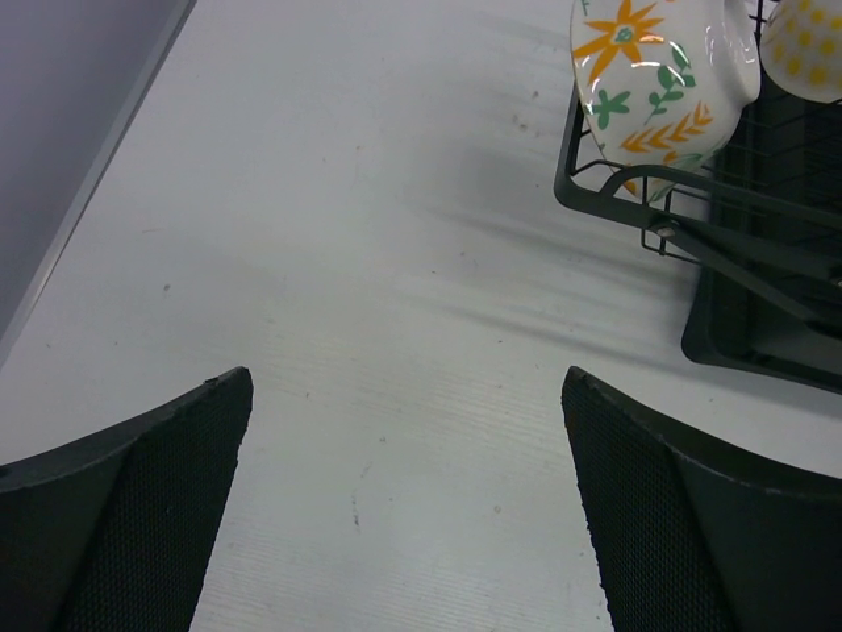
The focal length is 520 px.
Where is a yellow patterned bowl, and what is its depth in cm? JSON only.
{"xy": [665, 69], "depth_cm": 22.2}
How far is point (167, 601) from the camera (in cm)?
10.2
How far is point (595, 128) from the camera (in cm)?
23.8
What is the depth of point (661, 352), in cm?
39.8
